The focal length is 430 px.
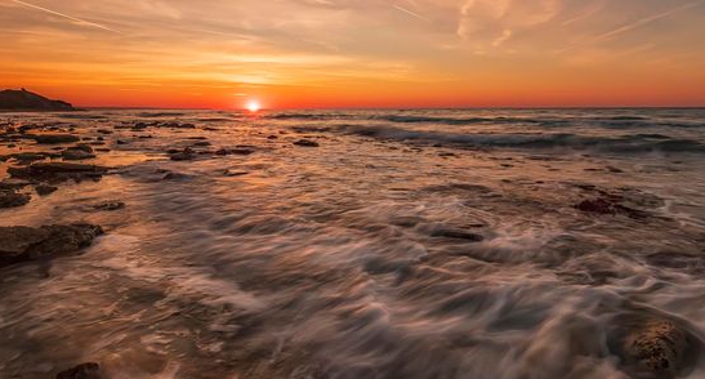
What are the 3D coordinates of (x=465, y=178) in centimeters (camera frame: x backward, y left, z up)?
(-1305, -336, 33)

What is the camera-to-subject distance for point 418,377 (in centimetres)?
365

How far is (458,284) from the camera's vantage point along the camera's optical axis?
5.24 meters

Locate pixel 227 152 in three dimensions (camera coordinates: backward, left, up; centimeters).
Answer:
(-2004, 589, 173)

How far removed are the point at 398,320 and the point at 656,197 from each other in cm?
893

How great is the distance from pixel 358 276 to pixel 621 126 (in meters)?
35.3

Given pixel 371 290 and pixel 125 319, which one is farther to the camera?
pixel 371 290

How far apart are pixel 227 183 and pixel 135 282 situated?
23.1 ft

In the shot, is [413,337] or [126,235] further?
[126,235]

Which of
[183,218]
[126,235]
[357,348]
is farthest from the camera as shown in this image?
[183,218]

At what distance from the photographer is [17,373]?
10.9 ft

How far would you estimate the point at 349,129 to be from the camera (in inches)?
1668

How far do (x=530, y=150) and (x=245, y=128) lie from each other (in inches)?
1127

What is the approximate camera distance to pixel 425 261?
6.00 metres

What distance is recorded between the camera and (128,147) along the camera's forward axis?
856 inches

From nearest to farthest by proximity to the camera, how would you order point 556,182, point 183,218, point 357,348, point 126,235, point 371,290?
point 357,348
point 371,290
point 126,235
point 183,218
point 556,182

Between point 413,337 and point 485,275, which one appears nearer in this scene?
point 413,337

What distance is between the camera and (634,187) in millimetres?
11876

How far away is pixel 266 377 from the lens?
11.3 ft

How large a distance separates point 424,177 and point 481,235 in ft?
20.4

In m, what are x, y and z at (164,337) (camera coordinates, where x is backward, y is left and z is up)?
(-3.95, 1.75, -1.37)

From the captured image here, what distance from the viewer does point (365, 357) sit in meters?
3.87

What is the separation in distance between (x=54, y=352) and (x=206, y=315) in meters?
1.33
